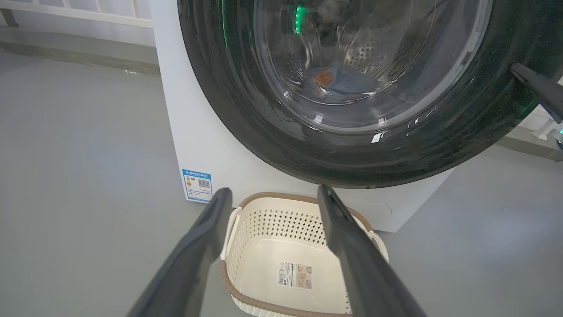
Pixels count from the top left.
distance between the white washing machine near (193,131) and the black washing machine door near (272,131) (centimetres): 16.5
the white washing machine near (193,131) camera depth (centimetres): 42.0
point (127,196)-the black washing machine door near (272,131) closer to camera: black washing machine door near (272,131)
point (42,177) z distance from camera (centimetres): 54.7
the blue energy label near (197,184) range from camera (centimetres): 51.7
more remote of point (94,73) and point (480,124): point (94,73)
